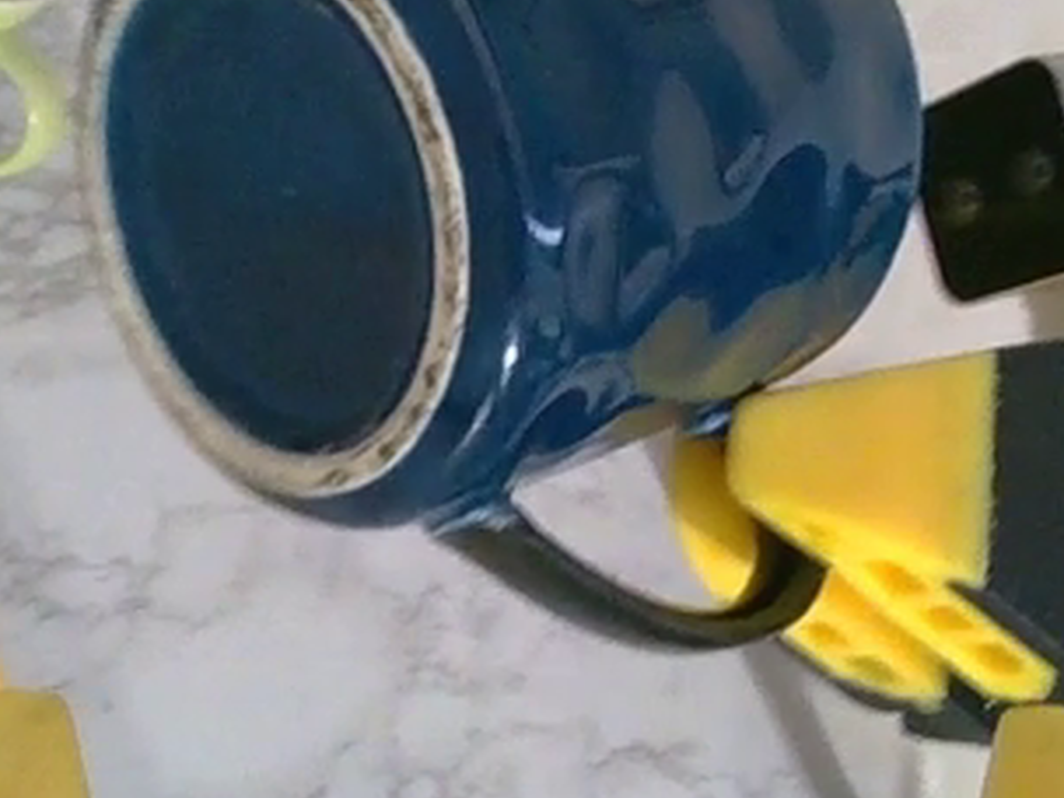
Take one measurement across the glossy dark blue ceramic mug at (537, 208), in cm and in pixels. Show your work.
Actual span ~ 10.9 cm
Edges: (87, 98), (873, 290)
Span in the image = sqrt((873 - 87)**2 + (290 - 98)**2) = 809 px
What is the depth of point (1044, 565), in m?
0.199
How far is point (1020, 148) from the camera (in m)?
0.261
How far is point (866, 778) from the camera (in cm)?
77.9
